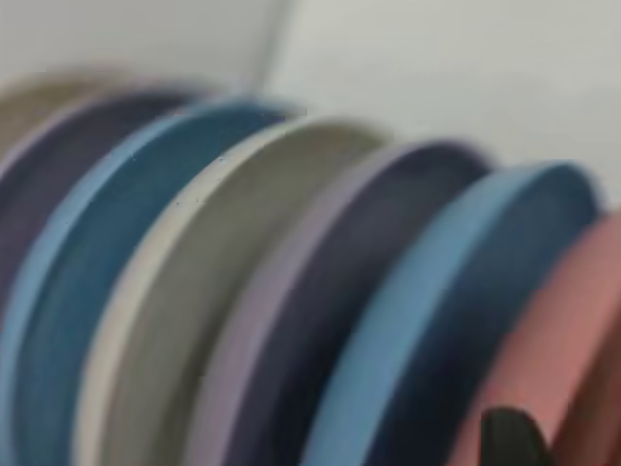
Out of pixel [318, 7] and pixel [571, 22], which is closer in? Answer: Pixel [571, 22] is closer.
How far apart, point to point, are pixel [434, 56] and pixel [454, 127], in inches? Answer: ~1.6 inches
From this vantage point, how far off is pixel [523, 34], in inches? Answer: Around 15.0 inches.
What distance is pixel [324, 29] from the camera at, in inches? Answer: It's 17.4 inches away.
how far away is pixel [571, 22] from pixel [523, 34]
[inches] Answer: About 0.8 inches apart.
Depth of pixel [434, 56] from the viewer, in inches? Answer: 15.9 inches, roughly.
